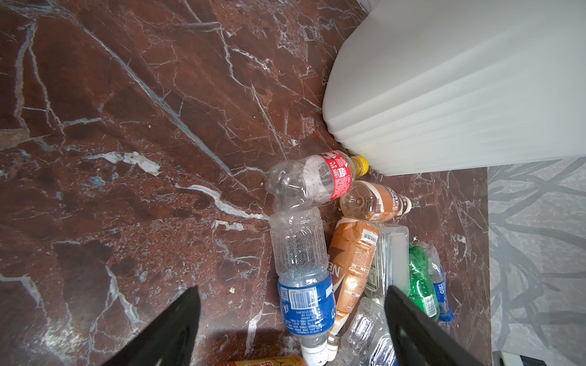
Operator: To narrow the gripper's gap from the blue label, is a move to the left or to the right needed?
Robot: Right
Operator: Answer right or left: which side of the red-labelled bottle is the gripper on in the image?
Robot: Left
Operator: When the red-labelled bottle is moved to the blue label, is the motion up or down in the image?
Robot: Down
